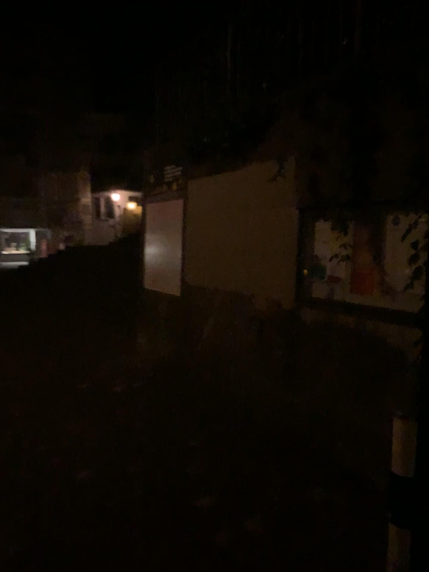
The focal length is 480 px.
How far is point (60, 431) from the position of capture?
11.6ft

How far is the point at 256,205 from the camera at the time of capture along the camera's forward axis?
3.52 metres

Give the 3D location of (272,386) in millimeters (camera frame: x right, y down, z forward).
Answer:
(412, 746, 3365)

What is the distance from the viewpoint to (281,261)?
3.29 meters

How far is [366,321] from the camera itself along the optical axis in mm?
2643

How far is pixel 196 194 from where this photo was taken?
436 centimetres

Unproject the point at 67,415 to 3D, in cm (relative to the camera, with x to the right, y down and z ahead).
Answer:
(-116, 108, 381)

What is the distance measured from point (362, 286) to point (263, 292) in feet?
2.94

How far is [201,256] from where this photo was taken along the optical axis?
427 centimetres

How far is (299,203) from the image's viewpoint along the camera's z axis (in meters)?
3.10

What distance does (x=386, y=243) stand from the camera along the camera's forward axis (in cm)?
256

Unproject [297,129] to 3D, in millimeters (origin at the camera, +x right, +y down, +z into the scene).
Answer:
(504, -905, 2906)

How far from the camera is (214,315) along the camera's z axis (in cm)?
406

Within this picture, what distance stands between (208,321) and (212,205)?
1.00 meters
